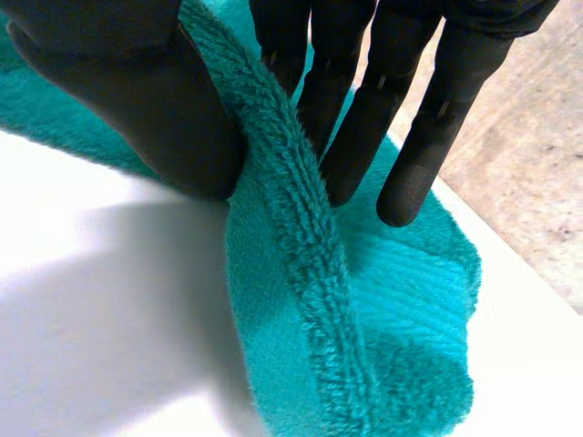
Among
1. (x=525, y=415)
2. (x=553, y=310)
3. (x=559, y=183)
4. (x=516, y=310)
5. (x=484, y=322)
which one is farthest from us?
(x=559, y=183)

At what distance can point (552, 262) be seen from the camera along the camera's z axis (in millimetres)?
576

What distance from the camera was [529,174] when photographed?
1.920 feet

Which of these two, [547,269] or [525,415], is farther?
[547,269]

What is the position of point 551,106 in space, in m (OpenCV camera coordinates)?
(0.417, -0.172, 0.562)

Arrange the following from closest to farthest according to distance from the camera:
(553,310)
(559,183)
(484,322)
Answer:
1. (484,322)
2. (553,310)
3. (559,183)

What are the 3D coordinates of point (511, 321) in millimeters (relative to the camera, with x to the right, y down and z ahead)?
(200, 96, 319)

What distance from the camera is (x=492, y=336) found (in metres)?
0.267

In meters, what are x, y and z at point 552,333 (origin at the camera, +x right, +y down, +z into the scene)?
(0.281, 0.126, 0.378)

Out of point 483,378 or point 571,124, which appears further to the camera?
point 571,124

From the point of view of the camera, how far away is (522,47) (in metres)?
0.579

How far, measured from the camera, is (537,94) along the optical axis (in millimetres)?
571

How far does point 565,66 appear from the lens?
21.60 inches

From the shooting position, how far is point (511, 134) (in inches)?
23.46

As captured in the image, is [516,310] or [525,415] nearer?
[525,415]

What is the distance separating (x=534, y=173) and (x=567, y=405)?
0.431 meters

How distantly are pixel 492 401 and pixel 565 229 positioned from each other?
491 millimetres

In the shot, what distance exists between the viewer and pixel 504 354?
0.847 feet

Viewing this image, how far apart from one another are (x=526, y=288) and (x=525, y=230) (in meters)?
0.178

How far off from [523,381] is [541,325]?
0.540ft

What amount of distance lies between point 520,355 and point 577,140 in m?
0.440

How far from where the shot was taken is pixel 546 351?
12.65 inches

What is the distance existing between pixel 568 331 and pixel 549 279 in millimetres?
176
